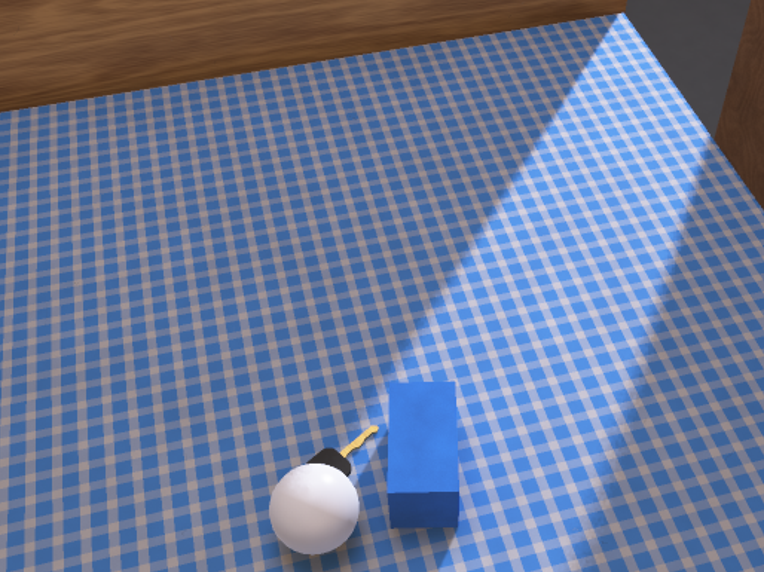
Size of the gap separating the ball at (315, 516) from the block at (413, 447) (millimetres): 19mm
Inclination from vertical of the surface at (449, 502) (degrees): 0 deg
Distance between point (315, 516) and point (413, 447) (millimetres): 78mm
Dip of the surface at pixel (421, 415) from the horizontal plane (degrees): 0 deg
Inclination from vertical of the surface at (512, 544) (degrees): 90 deg
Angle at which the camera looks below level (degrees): 48 deg
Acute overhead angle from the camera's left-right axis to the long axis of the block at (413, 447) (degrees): 89 deg
